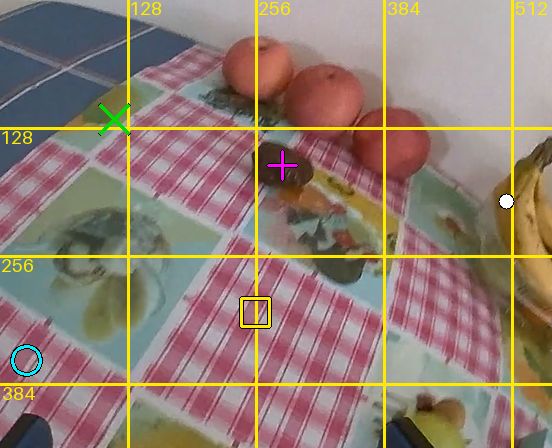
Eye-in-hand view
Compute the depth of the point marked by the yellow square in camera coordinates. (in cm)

24.0

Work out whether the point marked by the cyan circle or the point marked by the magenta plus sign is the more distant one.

point marked by the magenta plus sign

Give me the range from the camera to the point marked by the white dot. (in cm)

32.4

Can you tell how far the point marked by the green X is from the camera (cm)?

31.0

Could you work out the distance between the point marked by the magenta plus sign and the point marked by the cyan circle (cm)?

21.5

